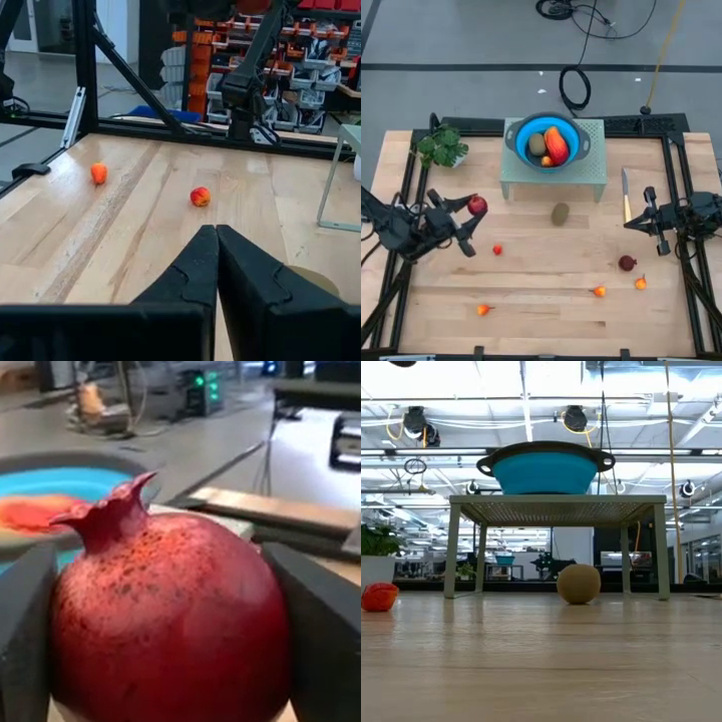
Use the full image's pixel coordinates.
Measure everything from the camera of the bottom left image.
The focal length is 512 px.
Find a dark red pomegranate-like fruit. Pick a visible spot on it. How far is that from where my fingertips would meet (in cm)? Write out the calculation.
Where the fingertips would meet: pixel (163, 562), depth ~ 11.0 cm
Dark red pomegranate-like fruit: pixel (167, 626), depth ~ 7.6 cm
Forward = object depth - fingertip depth = 7.6 - 11.0 = -3.4 cm
Right of the fingertips ~ -0.2 cm
Down from the fingertips ~ 0.4 cm
Total distance = sqrt(forward**2 + right**2 + down**2) = sqrt((-3.4)**2 + (-0.2)**2 + 0.4**2) = 3.4 cm
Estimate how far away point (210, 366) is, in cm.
467.7
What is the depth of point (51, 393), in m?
5.348
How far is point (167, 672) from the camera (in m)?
0.074
